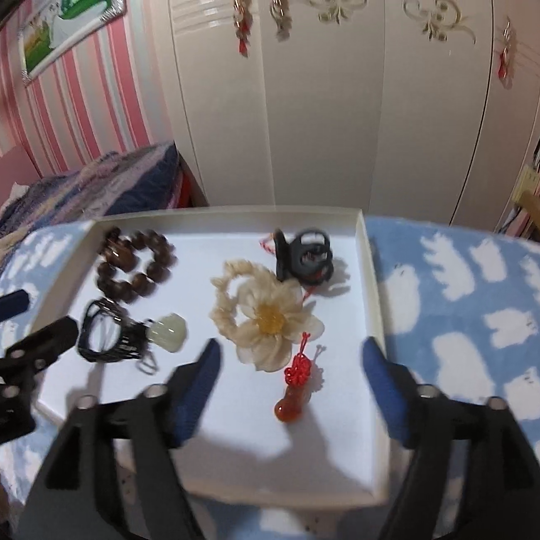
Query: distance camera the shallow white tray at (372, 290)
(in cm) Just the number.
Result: 18
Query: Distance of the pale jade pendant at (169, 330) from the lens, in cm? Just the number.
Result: 19
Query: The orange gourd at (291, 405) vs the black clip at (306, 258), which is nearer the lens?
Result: orange gourd
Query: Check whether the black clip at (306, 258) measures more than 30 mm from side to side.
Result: Yes.
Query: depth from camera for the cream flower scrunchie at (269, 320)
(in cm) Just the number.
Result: 18
